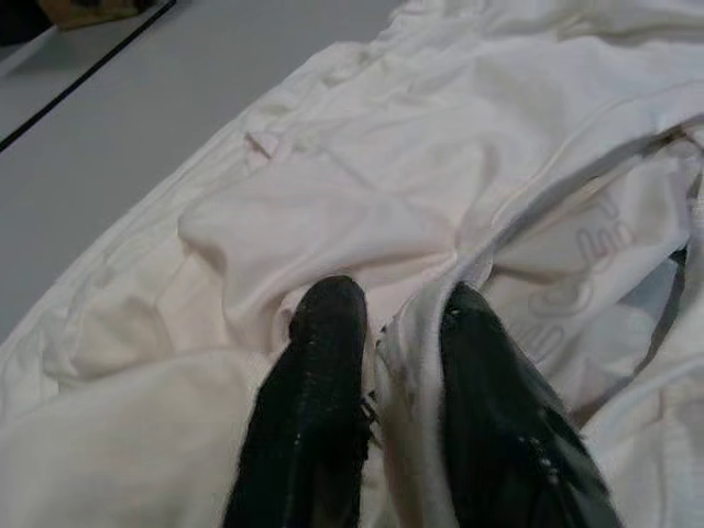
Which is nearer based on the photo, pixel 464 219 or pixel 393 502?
pixel 393 502

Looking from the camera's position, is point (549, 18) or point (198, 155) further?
point (198, 155)

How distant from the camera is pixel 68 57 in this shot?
0.793m

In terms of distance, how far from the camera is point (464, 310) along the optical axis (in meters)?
0.070

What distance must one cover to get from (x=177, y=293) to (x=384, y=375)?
0.092 meters

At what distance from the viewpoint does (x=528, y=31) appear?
10.02 inches

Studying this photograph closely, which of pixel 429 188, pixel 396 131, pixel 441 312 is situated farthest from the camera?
pixel 396 131

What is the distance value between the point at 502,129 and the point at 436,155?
32 millimetres

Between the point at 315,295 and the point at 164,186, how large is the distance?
282mm

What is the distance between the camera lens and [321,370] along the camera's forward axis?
0.065 metres

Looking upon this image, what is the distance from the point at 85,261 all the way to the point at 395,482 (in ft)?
0.938

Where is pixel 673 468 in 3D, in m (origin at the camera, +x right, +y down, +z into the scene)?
(0.068, 0.043, 0.094)

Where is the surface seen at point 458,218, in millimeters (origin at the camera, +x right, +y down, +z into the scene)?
(34, -15, 146)

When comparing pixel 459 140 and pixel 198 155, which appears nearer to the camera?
pixel 459 140

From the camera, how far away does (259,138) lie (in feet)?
0.902

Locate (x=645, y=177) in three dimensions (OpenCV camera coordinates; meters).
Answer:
(0.094, -0.028, 0.143)

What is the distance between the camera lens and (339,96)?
0.981ft

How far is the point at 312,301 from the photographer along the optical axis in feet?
0.261

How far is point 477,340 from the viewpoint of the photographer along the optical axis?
2.53 inches

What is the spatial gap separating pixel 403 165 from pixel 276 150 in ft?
0.288

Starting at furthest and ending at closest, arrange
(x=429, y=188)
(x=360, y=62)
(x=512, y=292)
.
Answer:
(x=360, y=62) > (x=429, y=188) > (x=512, y=292)

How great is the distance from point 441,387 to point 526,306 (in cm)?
6.0

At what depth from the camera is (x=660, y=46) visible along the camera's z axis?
0.203 metres
